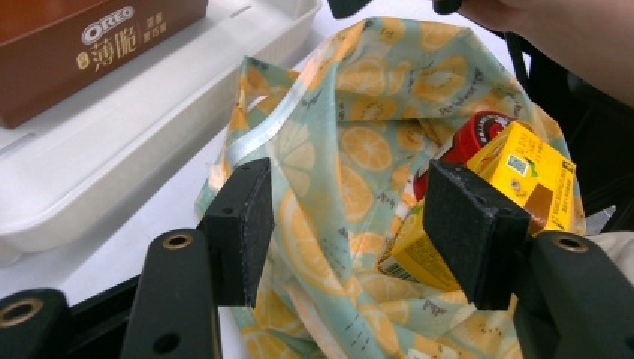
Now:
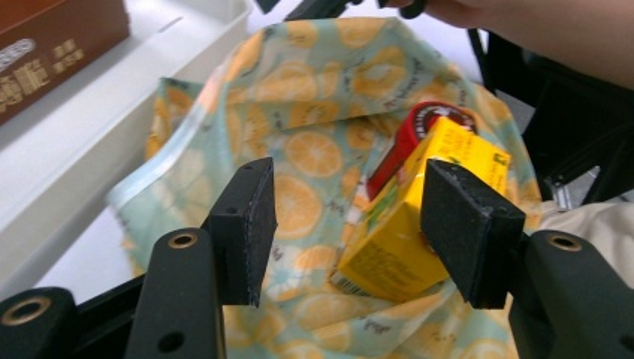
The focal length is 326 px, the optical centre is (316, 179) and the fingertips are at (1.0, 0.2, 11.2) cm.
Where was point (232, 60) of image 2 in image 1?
[339, 44]
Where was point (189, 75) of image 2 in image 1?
[262, 58]
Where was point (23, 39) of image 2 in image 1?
[126, 6]
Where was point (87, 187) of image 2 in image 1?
[173, 143]
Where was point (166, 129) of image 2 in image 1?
[247, 103]
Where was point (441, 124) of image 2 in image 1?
[515, 128]
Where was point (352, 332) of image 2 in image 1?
[410, 310]
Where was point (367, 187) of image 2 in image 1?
[413, 186]
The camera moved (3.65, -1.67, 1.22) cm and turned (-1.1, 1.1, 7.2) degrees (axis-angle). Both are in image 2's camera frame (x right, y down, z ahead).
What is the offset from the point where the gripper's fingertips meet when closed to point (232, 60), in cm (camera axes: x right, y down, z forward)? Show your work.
In image 1: (339, 44)
Lens distortion: small
Without the rotation = (339, 44) rotated by (1.1, -1.1, -7.2) degrees = (315, 35)
Parallax in x = 315 - 232 = 83 px
Pixels from centre = 315 - 316 = -1 px
Depth = (focal length * move right - pixels from centre * move ahead) / parallax = (326 * 3.65 - (-1) * 1.22) / 83 = (1189.9 - (-1.22)) / 83 = 1191.12 / 83 = 14.4 cm
Right of the camera = (x - centre x) * depth / focal length = (232 - 316) * 14.4 / 326 = -3.7 cm
Down from the camera = (y - centre y) * depth / focal length = (60 - 179) * 14.4 / 326 = -5.3 cm
From the fingertips = (right, down, depth) - fingertips = (-3.7, -5.3, 14.4) - (1.0, 0.2, 11.2) = (-4.7, -5.5, 3.2) cm
Between the fingers? no
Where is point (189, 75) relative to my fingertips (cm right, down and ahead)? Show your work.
In image 1: (262, 58)
Lens distortion: small
Without the rotation = (262, 58) rotated by (1.1, -1.1, -7.2) degrees = (240, 59)
Parallax in x = 240 - 189 = 51 px
Pixels from centre = 240 - 316 = -76 px
Depth = (focal length * move right - pixels from centre * move ahead) / parallax = (326 * 3.65 - (-76) * 1.22) / 51 = (1189.9 - (-92.72)) / 51 = 1282.62 / 51 = 25.1 cm
Right of the camera ~ -9.9 cm
Down from the camera ~ -8.1 cm
From the fingertips = (right, down, depth) - fingertips = (-9.9, -8.1, 25.1) - (1.0, 0.2, 11.2) = (-10.9, -8.3, 13.9) cm
Between the fingers? no
